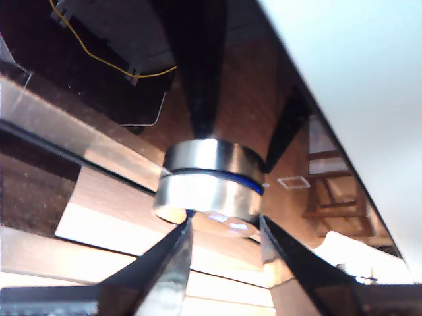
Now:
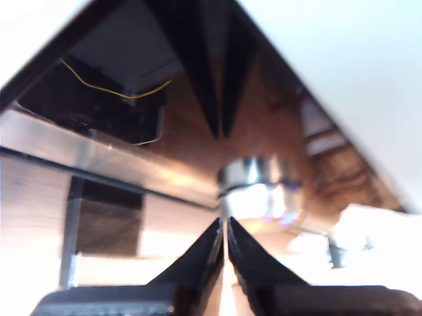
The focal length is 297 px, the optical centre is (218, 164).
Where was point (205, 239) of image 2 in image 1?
on the gripper
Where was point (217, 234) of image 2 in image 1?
on the gripper
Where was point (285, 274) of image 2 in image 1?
on the gripper
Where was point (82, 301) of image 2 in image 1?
on the gripper
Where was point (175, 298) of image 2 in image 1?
on the gripper
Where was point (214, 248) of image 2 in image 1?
on the gripper
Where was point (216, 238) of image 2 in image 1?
on the gripper
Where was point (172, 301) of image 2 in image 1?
on the gripper
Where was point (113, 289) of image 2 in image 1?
on the gripper
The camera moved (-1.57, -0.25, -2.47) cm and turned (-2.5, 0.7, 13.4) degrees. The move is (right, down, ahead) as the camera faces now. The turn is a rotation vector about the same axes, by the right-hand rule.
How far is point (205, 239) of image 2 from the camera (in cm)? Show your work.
Match in image 1: it moves with the camera, so can't triangulate
Depth by eye ≈ 10.7 cm
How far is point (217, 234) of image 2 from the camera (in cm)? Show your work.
Match in image 1: it moves with the camera, so can't triangulate
Depth by eye ≈ 11.1 cm
